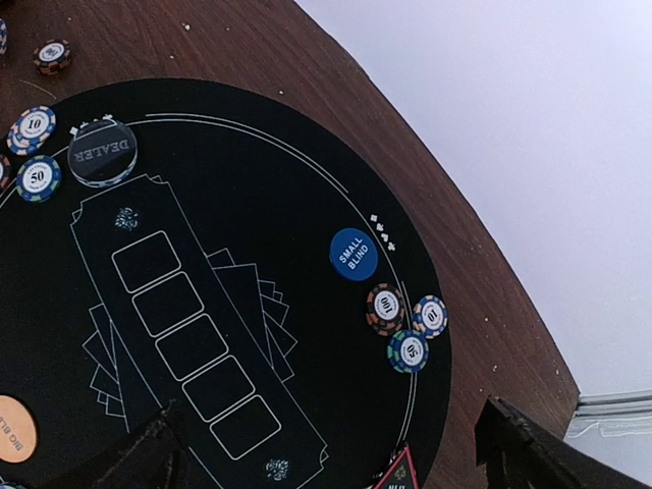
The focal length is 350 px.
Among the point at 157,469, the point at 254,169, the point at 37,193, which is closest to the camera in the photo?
the point at 157,469

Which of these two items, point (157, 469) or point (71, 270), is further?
point (71, 270)

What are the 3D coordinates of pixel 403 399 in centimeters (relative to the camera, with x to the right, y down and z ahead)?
(6.6, 14.3, 28.6)

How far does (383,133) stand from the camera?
387mm

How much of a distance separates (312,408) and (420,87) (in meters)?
0.367

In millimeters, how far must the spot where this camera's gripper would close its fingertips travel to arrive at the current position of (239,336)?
167

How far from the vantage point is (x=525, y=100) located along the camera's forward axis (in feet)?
1.019

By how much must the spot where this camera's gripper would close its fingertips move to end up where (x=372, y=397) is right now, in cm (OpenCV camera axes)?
(3.4, 7.8, 18.2)

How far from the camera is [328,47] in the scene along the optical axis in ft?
1.312

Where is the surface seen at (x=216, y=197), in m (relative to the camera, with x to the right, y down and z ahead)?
(-0.093, -0.036, 0.269)

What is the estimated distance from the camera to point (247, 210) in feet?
0.911

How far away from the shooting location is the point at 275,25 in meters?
0.372

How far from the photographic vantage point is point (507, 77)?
310mm

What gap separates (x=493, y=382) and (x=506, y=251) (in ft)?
0.573

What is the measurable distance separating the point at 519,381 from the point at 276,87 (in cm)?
44.8

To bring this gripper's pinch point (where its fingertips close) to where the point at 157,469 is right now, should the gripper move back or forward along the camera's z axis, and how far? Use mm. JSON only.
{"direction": "back", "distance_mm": 21}

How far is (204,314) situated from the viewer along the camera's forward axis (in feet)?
0.776

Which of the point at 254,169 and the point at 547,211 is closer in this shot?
the point at 254,169

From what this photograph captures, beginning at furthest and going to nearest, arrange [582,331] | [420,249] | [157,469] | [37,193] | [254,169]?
[582,331] → [420,249] → [254,169] → [37,193] → [157,469]

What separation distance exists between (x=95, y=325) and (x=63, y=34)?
304 mm

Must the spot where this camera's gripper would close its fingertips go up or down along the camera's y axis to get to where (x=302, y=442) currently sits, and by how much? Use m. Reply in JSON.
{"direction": "down", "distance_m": 0.100}

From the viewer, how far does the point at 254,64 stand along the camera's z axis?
335 millimetres

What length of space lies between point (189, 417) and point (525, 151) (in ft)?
1.355

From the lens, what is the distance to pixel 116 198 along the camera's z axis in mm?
231

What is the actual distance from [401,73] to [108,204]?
1.162ft

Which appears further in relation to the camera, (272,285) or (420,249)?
(420,249)

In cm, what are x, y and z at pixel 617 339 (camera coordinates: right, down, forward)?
(40.4, 13.8, 35.7)
